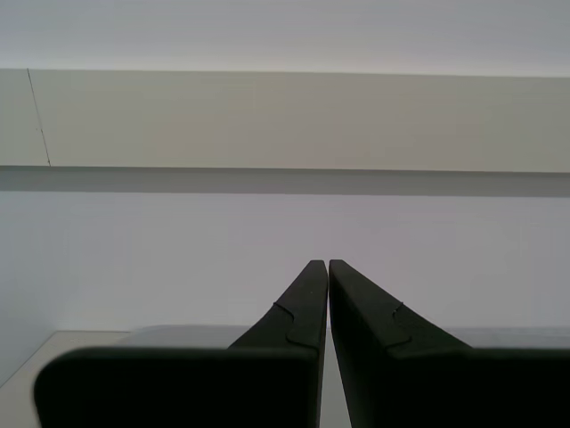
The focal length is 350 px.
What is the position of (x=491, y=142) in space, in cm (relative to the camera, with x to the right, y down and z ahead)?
(27.3, -10.3, 47.7)

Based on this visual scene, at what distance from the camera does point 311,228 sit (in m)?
0.566

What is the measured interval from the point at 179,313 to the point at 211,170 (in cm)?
26.8

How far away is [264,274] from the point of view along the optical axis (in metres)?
0.594

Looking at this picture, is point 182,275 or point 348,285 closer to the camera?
point 348,285

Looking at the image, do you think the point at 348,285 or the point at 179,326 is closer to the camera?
the point at 348,285

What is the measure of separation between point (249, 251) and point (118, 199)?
0.727ft

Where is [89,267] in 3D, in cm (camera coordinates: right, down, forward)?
(-34.2, 8.6, 58.6)

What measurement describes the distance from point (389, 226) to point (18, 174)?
1.905 ft

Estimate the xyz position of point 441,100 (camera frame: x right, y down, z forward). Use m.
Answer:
(0.195, -0.153, 0.455)

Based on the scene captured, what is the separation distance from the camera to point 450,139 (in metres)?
0.474

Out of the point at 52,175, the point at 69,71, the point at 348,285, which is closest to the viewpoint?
the point at 348,285

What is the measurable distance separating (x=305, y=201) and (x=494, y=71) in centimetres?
31.5

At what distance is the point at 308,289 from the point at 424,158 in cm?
45.0

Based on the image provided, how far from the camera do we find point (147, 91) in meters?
0.445

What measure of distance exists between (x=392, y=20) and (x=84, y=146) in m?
0.439

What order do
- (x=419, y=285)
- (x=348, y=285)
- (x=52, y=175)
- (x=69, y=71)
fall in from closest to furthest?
(x=348, y=285), (x=69, y=71), (x=52, y=175), (x=419, y=285)

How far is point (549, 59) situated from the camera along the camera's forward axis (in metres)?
0.461

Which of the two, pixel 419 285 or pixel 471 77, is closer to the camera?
pixel 471 77

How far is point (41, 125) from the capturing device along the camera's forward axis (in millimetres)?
460

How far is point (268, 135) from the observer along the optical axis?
46.9 cm

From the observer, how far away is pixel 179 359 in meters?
0.033

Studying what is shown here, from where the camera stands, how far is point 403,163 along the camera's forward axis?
1.594 ft
